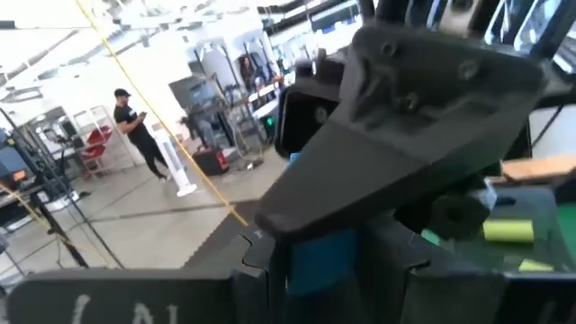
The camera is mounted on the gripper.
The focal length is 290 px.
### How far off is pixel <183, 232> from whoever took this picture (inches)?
112.9

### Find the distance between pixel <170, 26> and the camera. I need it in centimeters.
472.5

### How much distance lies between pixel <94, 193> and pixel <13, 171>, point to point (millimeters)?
3478

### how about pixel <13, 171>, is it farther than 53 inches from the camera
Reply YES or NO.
YES

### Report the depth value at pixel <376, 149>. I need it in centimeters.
7.5

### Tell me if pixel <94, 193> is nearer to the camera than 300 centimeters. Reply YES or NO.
NO

